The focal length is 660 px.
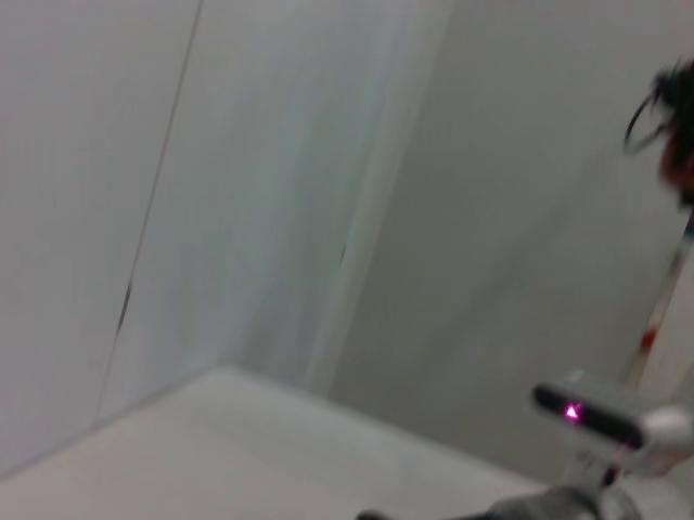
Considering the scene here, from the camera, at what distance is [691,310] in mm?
1460

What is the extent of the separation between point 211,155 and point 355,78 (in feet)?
1.328

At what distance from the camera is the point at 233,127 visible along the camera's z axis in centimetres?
65.3

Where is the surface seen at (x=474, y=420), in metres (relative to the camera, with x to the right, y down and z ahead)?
(0.320, 0.377, 1.581)

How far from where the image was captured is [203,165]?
0.618 meters

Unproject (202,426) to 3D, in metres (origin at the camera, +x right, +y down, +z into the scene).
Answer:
(-0.146, 0.173, 0.703)

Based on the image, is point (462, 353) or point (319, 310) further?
point (462, 353)

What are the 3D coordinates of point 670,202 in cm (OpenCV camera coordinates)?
(71.3, -13.2, 143.9)

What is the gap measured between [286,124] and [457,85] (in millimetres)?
837

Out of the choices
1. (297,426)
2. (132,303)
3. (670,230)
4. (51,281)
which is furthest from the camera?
(670,230)

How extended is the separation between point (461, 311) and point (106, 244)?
45.16 inches

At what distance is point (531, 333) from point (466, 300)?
165 mm

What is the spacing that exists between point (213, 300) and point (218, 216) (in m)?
0.114

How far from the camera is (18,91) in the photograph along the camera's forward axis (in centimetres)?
38.4

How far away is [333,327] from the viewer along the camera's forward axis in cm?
141.9

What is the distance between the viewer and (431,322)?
1.572 metres

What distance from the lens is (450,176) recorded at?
1532 millimetres

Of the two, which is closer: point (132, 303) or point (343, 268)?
point (132, 303)

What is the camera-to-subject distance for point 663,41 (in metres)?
1.411

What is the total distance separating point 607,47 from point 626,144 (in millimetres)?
212

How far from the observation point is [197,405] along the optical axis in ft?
2.448

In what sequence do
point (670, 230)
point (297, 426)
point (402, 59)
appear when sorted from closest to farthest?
point (297, 426) < point (402, 59) < point (670, 230)

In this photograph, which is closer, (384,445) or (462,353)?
(384,445)
